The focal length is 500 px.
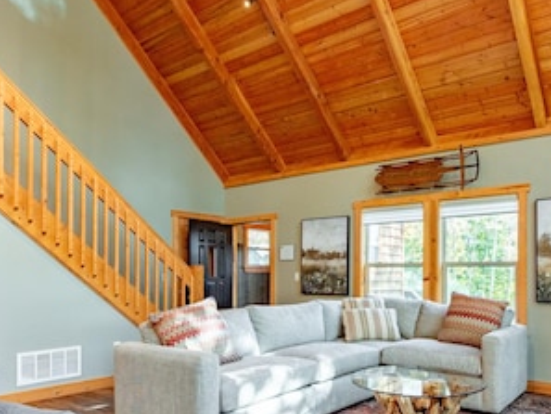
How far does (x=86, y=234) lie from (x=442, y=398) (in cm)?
423

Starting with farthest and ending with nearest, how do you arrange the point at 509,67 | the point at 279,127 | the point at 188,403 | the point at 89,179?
the point at 279,127 → the point at 89,179 → the point at 509,67 → the point at 188,403

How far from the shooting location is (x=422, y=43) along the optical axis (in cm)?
495

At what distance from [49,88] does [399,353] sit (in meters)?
5.09

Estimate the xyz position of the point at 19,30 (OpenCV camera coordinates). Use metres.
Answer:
(-2.79, -1.92, 6.31)

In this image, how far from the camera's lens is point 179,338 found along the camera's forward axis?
340 cm

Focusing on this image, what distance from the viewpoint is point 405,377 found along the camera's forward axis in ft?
10.8

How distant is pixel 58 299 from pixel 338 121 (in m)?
3.59

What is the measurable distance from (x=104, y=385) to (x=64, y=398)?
0.44 m

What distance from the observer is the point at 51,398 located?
477 cm

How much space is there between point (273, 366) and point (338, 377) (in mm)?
756

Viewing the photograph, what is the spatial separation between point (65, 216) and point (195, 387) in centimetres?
368

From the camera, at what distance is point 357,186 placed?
6176 mm

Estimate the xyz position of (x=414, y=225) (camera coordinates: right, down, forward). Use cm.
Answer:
(166, 23, 564)

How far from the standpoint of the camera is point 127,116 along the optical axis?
277 inches

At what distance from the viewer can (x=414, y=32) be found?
491cm

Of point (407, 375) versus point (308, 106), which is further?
point (308, 106)

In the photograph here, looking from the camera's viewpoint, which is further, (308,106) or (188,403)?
(308,106)

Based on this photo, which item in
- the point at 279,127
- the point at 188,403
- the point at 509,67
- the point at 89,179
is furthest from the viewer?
the point at 279,127

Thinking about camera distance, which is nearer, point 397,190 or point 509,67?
point 509,67

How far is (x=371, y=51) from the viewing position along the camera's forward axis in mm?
5281

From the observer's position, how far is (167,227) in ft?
23.9

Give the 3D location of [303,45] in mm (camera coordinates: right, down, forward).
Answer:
(354, -1734, 5645)
